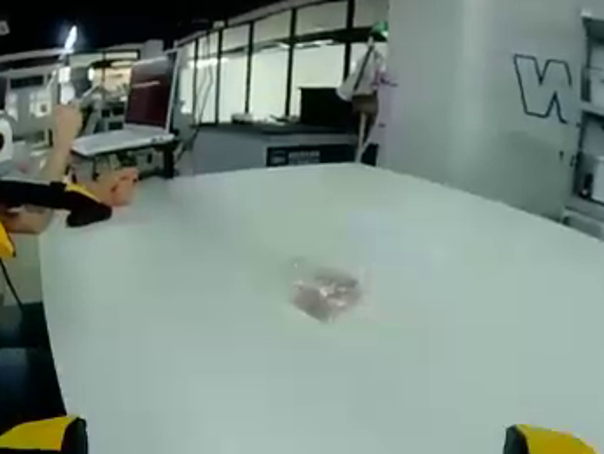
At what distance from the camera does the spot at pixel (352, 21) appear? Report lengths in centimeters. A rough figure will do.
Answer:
Around 380 cm.
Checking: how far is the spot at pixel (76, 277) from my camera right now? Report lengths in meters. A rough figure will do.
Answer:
That's 0.43 m.
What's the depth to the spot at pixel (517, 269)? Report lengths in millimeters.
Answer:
Estimated at 555 mm.
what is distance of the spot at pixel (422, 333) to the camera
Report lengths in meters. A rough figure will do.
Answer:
Looks like 0.37 m.
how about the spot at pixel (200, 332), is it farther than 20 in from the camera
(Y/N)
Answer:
N
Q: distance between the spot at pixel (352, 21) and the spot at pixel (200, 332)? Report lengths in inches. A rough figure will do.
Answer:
It comes to 170 in.
